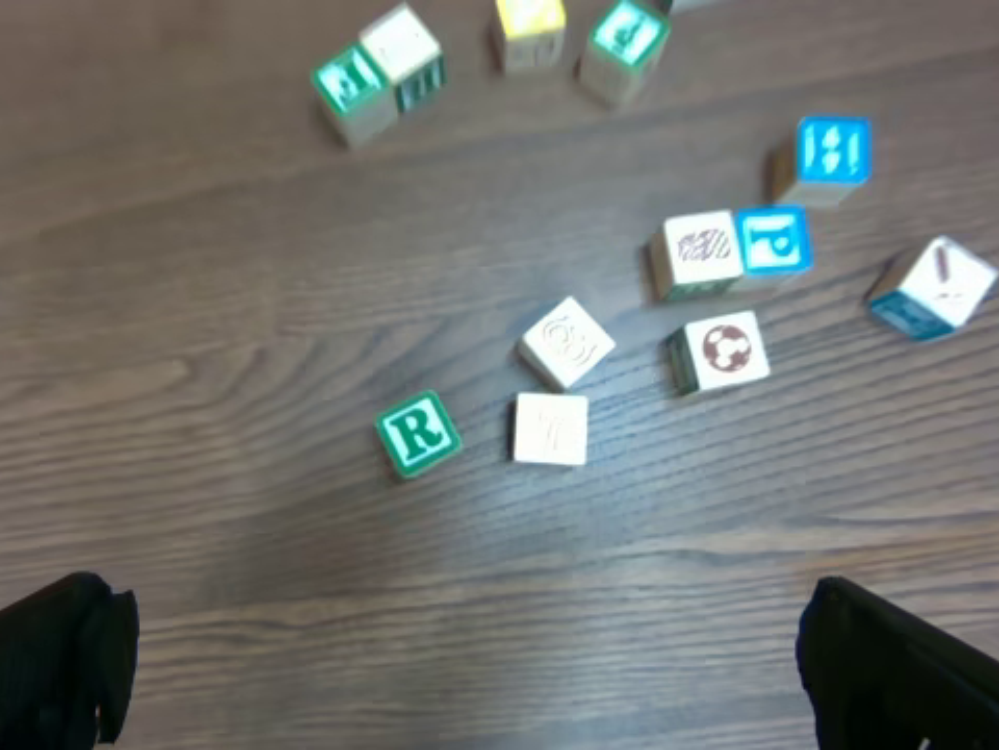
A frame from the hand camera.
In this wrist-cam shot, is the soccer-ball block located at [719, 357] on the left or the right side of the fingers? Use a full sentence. To bring the tool in line with the soccer-ball block located at [719, 357], nudge it right.
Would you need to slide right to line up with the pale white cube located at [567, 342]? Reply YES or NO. YES
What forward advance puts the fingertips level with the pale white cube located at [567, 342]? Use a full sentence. The axial distance from the jaws to the pale white cube located at [567, 342] is 20.2 centimetres.
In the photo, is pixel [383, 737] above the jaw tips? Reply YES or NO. NO.
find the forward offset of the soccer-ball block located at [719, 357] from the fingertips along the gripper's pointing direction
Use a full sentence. Measured along the approach axis, the fingertips are short of the soccer-ball block located at [719, 357] by 19.6 centimetres.
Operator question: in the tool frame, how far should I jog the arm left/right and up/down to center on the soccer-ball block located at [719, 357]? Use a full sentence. The in-plane displacement from the gripper axis to the soccer-ball block located at [719, 357] amounts to 12.1 centimetres to the right and 4.9 centimetres down.
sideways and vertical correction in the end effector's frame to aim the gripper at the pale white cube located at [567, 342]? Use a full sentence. To line the gripper up with the pale white cube located at [567, 342] in its own frame, it should move 5.6 centimetres to the right and 4.5 centimetres down.
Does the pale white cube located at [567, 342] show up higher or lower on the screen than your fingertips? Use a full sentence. In the image, the pale white cube located at [567, 342] appears higher than the fingertips.
